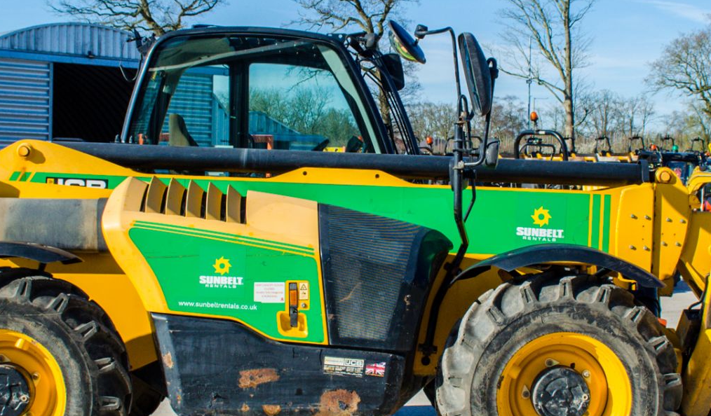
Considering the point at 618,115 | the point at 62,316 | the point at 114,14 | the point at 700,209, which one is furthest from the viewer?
the point at 618,115

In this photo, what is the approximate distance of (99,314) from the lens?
15.2 feet

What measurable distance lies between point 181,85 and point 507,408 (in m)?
2.57

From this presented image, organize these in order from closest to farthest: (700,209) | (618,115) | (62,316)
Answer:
(62,316)
(700,209)
(618,115)

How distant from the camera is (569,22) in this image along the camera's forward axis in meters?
32.3

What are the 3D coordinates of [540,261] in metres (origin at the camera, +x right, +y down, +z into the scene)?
(0.85, 0.25, 4.71)

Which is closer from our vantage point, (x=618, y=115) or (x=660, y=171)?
(x=660, y=171)

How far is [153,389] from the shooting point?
565 centimetres

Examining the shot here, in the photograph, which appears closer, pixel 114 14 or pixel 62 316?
pixel 62 316

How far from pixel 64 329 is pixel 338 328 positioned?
120 centimetres

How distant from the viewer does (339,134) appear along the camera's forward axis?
5625 mm

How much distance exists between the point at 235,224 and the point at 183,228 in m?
0.24

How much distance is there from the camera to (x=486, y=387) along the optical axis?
4.61 metres

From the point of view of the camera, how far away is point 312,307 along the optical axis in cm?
461

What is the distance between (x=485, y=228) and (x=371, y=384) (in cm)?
98

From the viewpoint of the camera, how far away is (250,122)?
18.6 feet

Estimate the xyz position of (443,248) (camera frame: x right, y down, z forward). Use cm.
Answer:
(42, 19, 489)

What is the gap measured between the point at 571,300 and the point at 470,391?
0.63 m

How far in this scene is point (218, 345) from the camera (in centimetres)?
458

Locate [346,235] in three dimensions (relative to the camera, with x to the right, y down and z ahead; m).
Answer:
(-0.04, 0.13, 4.65)

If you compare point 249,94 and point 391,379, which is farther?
point 249,94

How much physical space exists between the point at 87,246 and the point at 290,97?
1543 millimetres

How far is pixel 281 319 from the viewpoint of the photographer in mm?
4606
